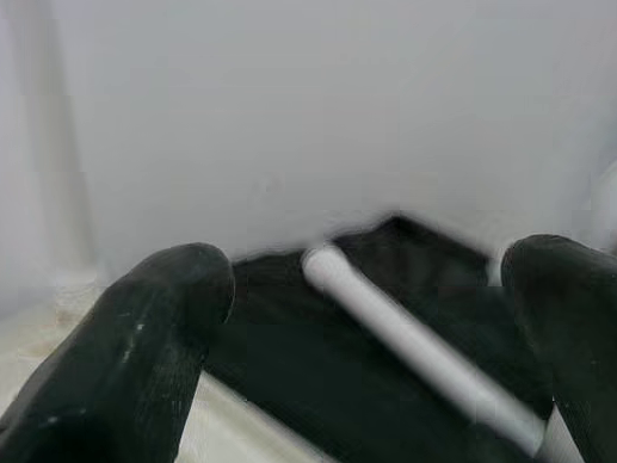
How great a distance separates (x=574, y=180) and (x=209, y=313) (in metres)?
0.884

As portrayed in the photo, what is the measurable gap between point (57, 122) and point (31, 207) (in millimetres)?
69

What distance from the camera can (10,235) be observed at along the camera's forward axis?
0.373m

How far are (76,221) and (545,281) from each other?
0.385 meters

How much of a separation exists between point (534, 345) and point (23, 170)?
38.5cm

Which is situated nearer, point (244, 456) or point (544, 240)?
point (544, 240)

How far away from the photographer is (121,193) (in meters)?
0.423

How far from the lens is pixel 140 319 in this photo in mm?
67

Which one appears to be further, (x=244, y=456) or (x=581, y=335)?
(x=244, y=456)

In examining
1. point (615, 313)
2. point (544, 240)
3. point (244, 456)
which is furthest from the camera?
point (244, 456)

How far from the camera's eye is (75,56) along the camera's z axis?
38.2cm

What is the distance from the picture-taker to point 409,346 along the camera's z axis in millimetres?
398

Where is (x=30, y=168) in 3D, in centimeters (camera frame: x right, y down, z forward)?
(-21.0, -4.7, 37.4)

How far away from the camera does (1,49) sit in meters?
0.350

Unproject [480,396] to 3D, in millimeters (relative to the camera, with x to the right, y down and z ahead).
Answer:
(126, 121, 349)

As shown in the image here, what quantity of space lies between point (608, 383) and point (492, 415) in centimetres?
30.4

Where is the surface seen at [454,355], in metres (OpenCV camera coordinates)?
(0.115, 0.097, 0.377)

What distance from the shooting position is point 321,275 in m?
0.487

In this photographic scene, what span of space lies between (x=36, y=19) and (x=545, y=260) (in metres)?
0.397

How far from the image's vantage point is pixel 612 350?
6.7 cm

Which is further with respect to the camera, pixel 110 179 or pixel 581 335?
pixel 110 179

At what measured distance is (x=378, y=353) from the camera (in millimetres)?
420

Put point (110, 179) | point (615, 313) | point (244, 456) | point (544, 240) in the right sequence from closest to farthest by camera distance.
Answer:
1. point (615, 313)
2. point (544, 240)
3. point (244, 456)
4. point (110, 179)
